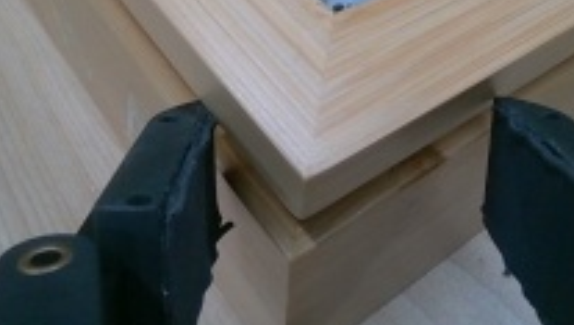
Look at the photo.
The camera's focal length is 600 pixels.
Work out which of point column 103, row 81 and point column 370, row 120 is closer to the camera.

Point column 370, row 120

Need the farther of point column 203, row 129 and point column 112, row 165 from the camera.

Point column 112, row 165

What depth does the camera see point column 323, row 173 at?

About 7.9 centimetres

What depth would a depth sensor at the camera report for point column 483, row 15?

About 9.7 centimetres

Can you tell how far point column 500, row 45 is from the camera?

About 9.3 centimetres

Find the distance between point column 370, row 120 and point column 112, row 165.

About 13.0 centimetres

